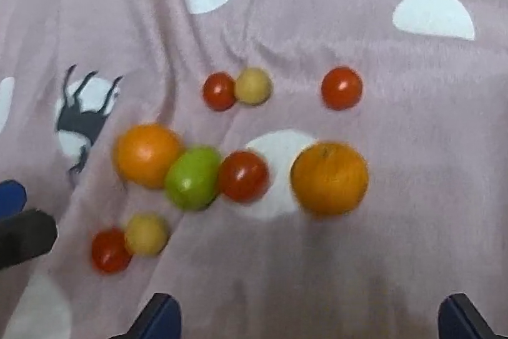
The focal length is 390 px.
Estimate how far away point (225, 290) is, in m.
0.18
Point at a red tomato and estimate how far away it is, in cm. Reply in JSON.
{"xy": [244, 175], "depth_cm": 20.5}
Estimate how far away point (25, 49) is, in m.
0.25
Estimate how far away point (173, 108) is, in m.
0.26
